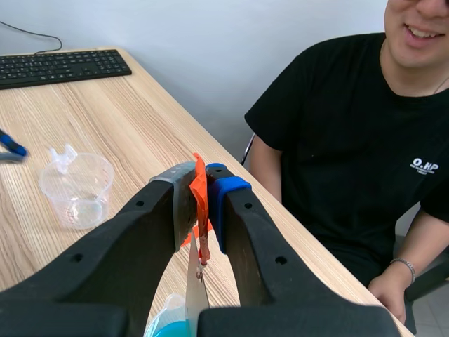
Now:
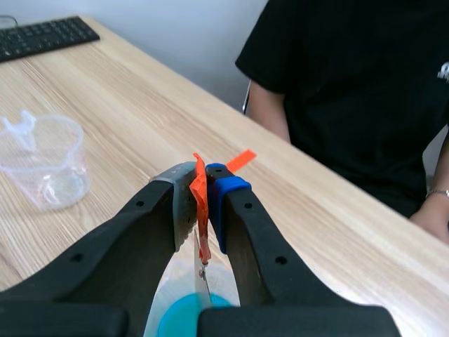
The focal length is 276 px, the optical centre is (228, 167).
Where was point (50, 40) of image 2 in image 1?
[90, 69]
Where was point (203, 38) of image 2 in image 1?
[221, 84]
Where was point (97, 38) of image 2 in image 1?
[130, 73]
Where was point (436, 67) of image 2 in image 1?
[410, 160]
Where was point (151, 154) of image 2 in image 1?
hidden
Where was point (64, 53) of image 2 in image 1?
[100, 83]
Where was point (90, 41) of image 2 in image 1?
[123, 74]
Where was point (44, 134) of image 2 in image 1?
[81, 166]
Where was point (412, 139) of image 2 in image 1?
[383, 212]
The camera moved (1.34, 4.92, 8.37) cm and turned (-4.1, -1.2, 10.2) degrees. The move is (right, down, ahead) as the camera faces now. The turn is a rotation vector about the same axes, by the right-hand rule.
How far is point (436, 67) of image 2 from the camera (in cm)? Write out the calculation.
In image 1: (410, 160)
Lens distortion: small
Corrected for the turn = (410, 160) rotated by (4.1, 1.2, -10.2) degrees = (414, 107)
Shift in y = 107 − 67 = 40 px
Pixels from centre = 107 − 167 = -60 px
Depth = (focal length × move down − pixels from centre × move ahead) ÷ shift = (276 × 4.92 − (-60) × 8.37) ÷ 40 = (1357.92 − (-502.2)) ÷ 40 = 1860.12 ÷ 40 = 46.5 cm
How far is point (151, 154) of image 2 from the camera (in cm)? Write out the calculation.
In image 1: hidden, so can't triangulate
Estimated depth ≈ 42.5 cm
